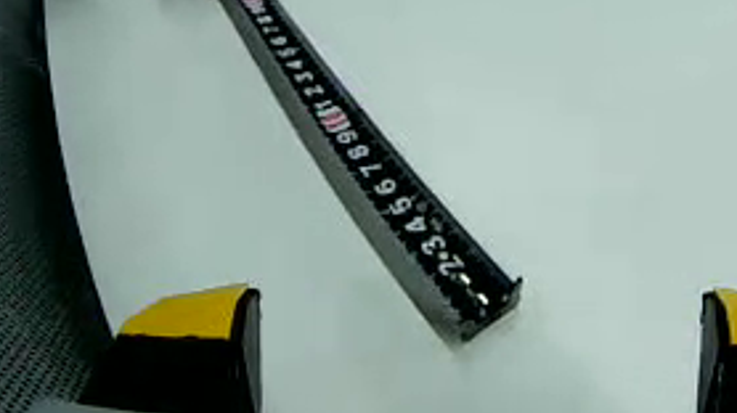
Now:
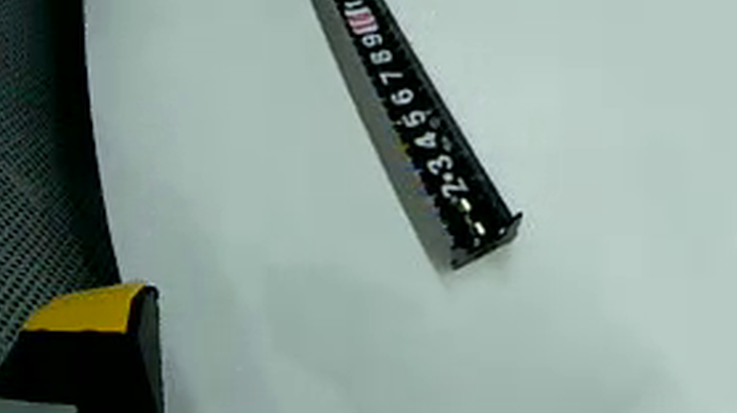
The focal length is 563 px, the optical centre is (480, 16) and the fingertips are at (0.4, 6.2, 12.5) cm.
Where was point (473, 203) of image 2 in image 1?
[472, 276]
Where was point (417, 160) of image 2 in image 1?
[410, 244]
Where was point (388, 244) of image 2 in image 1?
[394, 326]
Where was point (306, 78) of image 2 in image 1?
[289, 182]
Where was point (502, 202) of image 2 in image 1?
[500, 271]
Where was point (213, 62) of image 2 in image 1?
[195, 176]
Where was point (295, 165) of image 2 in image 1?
[292, 266]
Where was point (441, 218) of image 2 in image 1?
[443, 295]
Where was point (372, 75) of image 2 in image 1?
[352, 170]
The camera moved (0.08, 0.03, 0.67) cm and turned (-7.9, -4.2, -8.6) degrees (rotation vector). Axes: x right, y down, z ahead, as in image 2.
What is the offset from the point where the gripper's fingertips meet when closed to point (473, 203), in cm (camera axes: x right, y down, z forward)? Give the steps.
Match in image 1: (472, 276)
Lens distortion: too large to triangulate
Depth ≈ 17.4 cm
Right of the camera ≈ -0.2 cm
Down from the camera ≈ 6.0 cm
Offset = (right, down, depth) − fingertips = (-0.2, 6.0, 17.4) − (0.4, 6.2, 12.5) = (-0.6, -0.2, 4.9) cm
Is that point where the fingertips would close? no
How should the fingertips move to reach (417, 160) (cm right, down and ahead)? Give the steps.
Match in image 1: (410, 244)
Lens distortion: too large to triangulate
Depth ≈ 18.4 cm
Right of the camera ≈ -2.1 cm
Down from the camera ≈ 4.9 cm
Offset = (right, down, depth) − fingertips = (-2.1, 4.9, 18.4) − (0.4, 6.2, 12.5) = (-2.5, -1.3, 5.9) cm
Is that point where the fingertips would close? no
